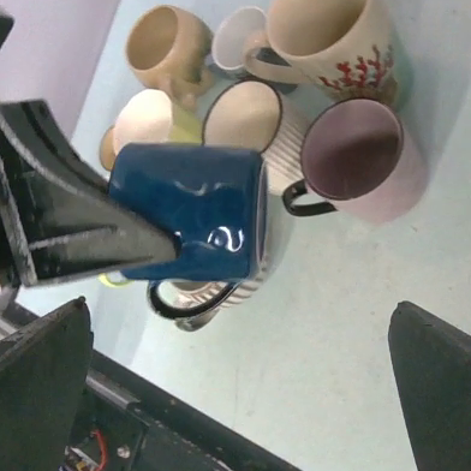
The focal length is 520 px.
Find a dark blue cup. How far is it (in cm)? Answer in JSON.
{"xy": [189, 186], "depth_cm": 29.1}
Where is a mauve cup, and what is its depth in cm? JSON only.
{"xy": [362, 164], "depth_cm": 48.4}
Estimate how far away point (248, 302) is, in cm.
54.8
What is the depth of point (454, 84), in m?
0.472
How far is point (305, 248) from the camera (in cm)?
52.3
